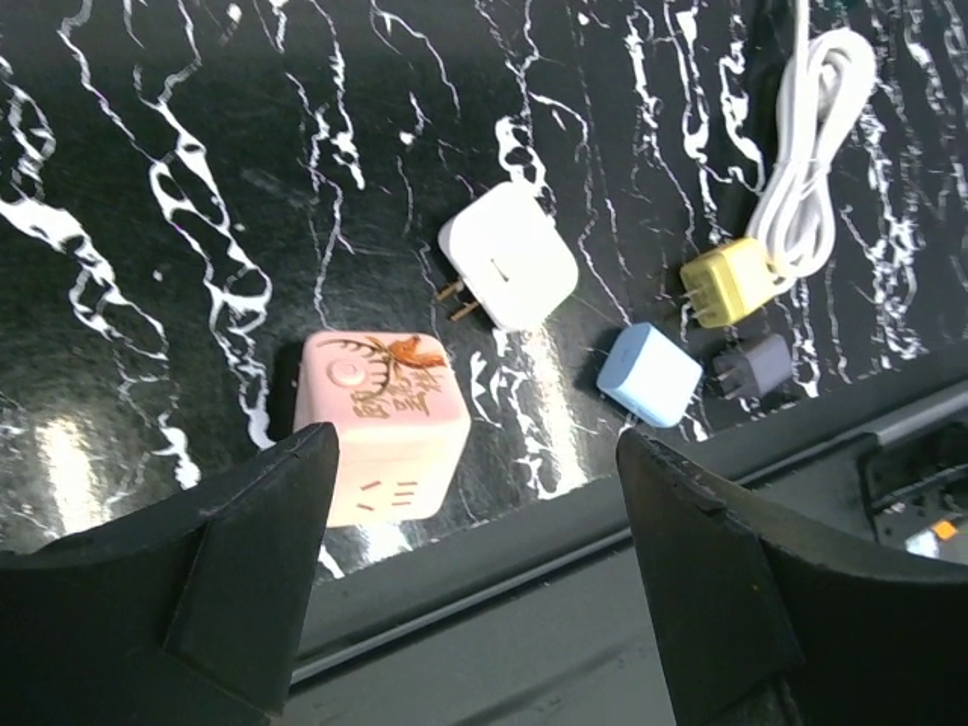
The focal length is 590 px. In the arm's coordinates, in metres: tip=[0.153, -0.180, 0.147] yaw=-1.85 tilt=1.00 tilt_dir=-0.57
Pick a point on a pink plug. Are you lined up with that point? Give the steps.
Pink plug: at (384, 386)
Where the gripper would land, going straight down: (406, 434)
Error right in the image: about -0.005 m
Error up in the image: about 0.017 m
Image right, in the arm's axes = (cos(yaw), sin(yaw)) = (cos(-1.85), sin(-1.85)) = (-0.276, -0.961)
Image up, in the arm's axes = (-sin(yaw), cos(yaw)) = (0.961, -0.276)
Move = error right * image right + error up * image up = -0.005 * (-0.276, -0.961) + 0.017 * (0.961, -0.276) = (0.018, 0.000) m
New position = tip + move = (0.153, -0.180) + (0.018, 0.000) = (0.171, -0.180) m
Distance to move = sqrt(0.018^2 + 0.000^2) = 0.018 m
Lined up (within 0.02 m)? 0.018 < 0.02, so yes
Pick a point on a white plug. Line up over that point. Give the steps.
White plug: at (505, 248)
Where the gripper would land, going straight down: (406, 434)
Error right in the image: about 0.063 m
Error up in the image: about 0.088 m
Image right, in the arm's axes = (cos(yaw), sin(yaw)) = (cos(-1.85), sin(-1.85)) = (-0.276, -0.961)
Image up, in the arm's axes = (-sin(yaw), cos(yaw)) = (0.961, -0.276)
Move = error right * image right + error up * image up = 0.063 * (-0.276, -0.961) + 0.088 * (0.961, -0.276) = (0.067, -0.085) m
New position = tip + move = (0.153, -0.180) + (0.067, -0.085) = (0.220, -0.265) m
Distance to move = sqrt(0.067^2 + (-0.085)^2) = 0.108 m
Already lined up (within 0.02 m)? 0.108 >= 0.02, so no
